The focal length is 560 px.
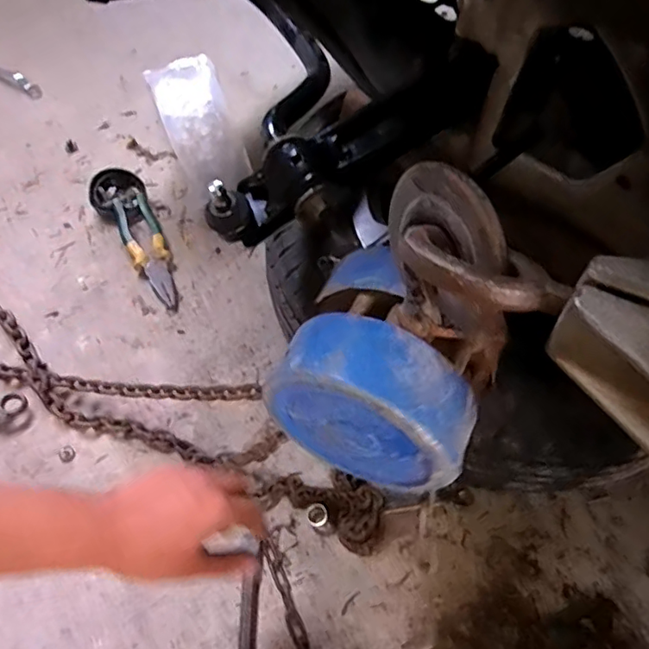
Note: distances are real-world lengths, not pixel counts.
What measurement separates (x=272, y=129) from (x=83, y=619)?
521 millimetres

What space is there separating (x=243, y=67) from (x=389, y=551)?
0.93 m

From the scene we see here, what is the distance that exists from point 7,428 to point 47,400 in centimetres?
5.2

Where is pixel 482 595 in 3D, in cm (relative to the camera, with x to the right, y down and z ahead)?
(16.6, 28.5, 59.5)

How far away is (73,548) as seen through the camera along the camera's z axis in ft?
1.18

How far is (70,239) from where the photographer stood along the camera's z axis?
82.3 cm

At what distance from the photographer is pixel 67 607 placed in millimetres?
562

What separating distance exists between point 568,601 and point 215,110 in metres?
0.88

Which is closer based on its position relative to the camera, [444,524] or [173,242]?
[444,524]

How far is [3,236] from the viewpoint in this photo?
815 mm

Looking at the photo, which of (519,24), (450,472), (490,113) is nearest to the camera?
(450,472)

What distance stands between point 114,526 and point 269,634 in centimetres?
26.9

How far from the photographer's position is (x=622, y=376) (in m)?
0.24

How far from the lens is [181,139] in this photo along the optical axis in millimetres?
941

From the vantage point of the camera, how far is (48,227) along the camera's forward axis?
83.2cm

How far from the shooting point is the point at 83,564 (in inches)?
14.37

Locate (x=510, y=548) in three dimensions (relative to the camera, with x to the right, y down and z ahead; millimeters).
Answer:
(205, 247, 622)

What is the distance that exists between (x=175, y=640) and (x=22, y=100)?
917 millimetres

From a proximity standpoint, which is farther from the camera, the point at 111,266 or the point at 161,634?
the point at 111,266

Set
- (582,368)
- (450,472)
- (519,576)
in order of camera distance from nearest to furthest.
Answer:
(582,368), (450,472), (519,576)

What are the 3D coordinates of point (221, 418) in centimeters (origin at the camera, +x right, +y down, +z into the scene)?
(-12.6, 11.4, 68.7)

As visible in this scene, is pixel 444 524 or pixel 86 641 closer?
pixel 86 641

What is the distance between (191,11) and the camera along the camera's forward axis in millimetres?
1141
